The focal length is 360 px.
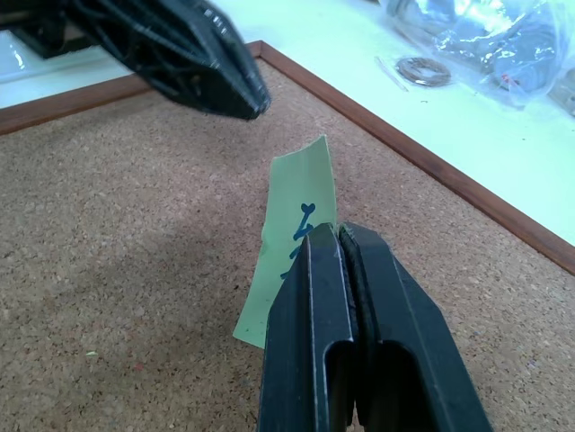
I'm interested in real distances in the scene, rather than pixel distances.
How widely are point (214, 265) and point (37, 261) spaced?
0.06 meters

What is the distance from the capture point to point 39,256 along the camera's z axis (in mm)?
129

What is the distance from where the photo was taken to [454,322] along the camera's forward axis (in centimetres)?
13.9

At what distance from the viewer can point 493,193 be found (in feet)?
0.69

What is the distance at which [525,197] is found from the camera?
0.703 feet

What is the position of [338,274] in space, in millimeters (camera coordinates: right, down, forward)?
(11, 12, 71)

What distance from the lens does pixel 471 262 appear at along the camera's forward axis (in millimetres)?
162

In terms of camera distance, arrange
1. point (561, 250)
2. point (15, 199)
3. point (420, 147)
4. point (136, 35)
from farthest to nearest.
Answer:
point (420, 147) → point (561, 250) → point (15, 199) → point (136, 35)

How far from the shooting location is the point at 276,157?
0.596ft

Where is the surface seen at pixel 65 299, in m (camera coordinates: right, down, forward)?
(-0.076, 0.029, 0.120)

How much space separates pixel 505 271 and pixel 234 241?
12.5 cm

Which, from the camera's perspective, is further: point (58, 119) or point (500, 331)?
point (58, 119)

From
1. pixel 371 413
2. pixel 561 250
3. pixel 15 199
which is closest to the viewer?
pixel 371 413

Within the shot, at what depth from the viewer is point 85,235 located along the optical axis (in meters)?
0.14

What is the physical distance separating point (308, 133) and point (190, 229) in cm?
9.5

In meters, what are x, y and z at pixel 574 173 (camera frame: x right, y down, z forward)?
(0.205, -0.029, 0.246)

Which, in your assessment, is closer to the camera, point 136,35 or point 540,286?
point 136,35

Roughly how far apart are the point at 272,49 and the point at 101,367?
0.23 meters

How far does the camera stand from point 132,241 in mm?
140

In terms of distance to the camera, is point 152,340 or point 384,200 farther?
point 384,200

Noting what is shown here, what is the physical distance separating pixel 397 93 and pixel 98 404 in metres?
0.27

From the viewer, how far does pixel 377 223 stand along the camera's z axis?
168 mm

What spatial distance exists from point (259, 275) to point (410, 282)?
78 mm
